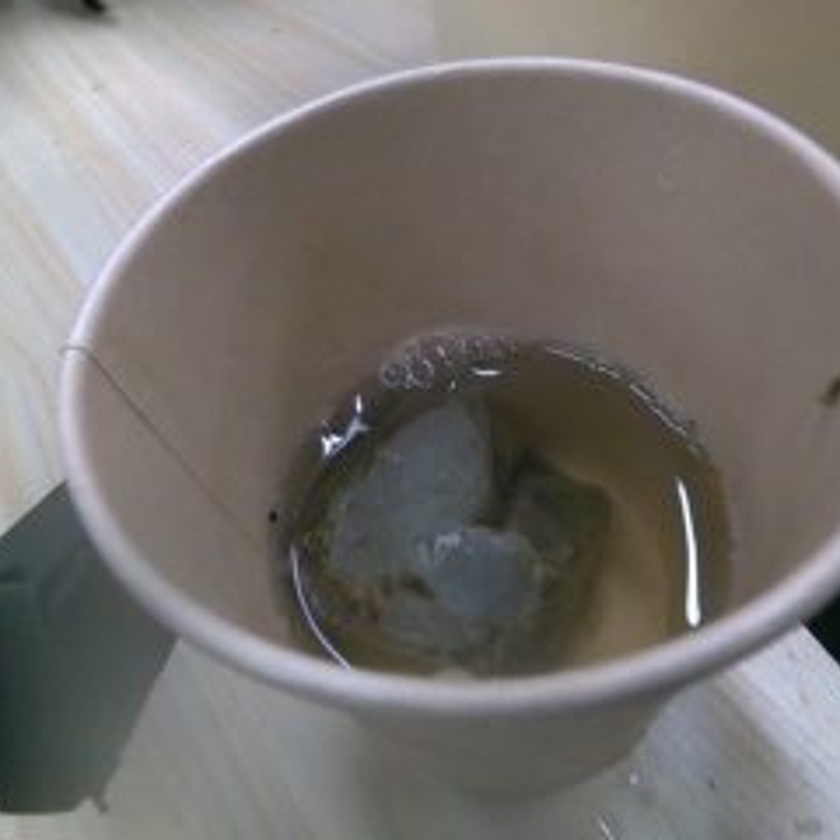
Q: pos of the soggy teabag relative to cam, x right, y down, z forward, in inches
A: 0.1, 0.5, 3.5
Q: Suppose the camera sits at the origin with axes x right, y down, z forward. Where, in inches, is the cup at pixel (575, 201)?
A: 0.7, -1.0, 3.4
